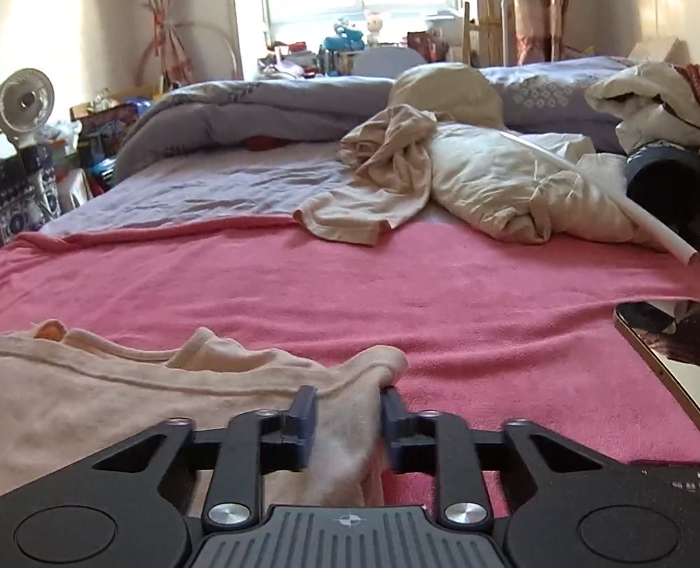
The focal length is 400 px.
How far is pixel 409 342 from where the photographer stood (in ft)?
0.818

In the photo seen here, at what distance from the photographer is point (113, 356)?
0.722 ft

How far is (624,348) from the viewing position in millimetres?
230

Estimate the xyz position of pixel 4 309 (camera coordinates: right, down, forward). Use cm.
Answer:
(-37.7, 2.2, 31.8)

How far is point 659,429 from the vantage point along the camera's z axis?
0.531 ft

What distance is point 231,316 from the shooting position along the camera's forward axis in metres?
0.290

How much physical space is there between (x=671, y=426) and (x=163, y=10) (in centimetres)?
274.4

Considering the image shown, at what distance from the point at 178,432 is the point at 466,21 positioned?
2.431 meters

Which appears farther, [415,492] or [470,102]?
[470,102]

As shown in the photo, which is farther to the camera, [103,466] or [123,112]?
[123,112]

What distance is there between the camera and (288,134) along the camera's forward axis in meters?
0.903

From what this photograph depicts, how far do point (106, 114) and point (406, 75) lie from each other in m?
1.532

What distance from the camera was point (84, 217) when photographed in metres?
0.602

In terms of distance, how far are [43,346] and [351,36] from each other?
291.6 cm

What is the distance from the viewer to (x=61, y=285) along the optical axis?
0.360m

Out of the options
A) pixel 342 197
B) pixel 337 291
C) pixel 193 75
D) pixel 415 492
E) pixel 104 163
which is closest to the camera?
pixel 415 492

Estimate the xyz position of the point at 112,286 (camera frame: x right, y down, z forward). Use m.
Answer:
(-0.233, 0.000, 0.347)
